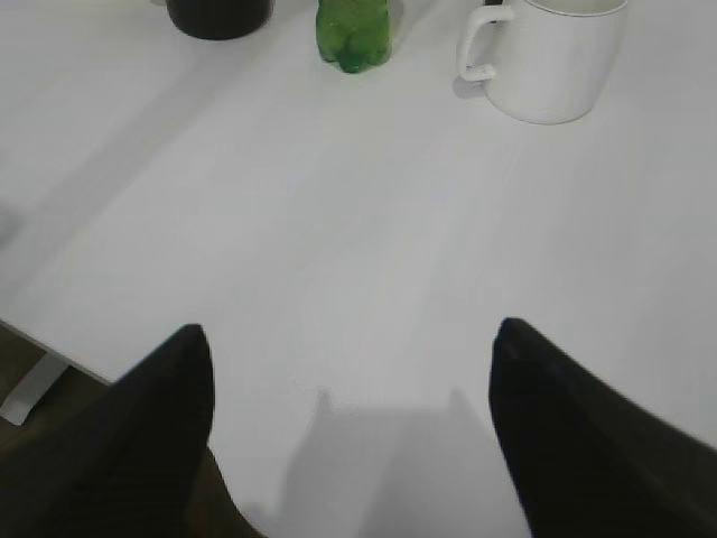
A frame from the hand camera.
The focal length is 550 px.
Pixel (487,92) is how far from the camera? 42.8 centimetres.
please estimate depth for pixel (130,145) 40.5 centimetres.
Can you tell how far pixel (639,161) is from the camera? 39.0 centimetres.
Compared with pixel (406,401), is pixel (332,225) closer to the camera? No.
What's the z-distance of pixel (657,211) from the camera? 36.4 centimetres.
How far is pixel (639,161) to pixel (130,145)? 36.5 centimetres.
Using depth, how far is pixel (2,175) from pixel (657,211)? 44.7 centimetres.
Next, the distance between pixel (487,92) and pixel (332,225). 17.2 centimetres.
